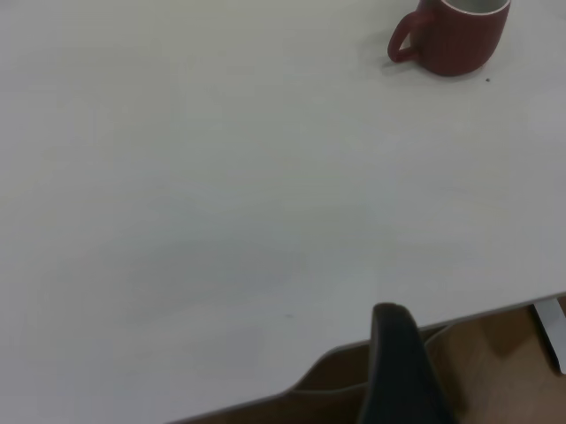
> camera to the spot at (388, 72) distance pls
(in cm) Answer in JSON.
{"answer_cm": 59.0}
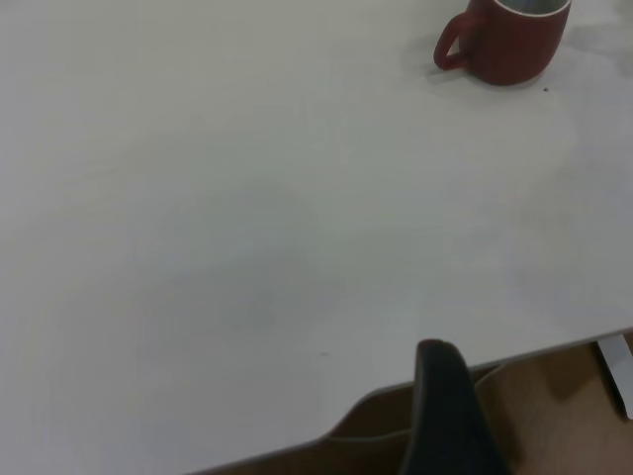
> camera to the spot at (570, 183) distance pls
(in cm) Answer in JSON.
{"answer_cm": 54.1}
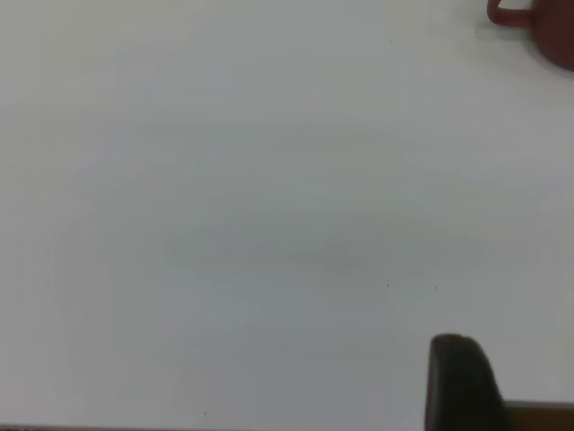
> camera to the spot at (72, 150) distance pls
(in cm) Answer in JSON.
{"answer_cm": 52.7}
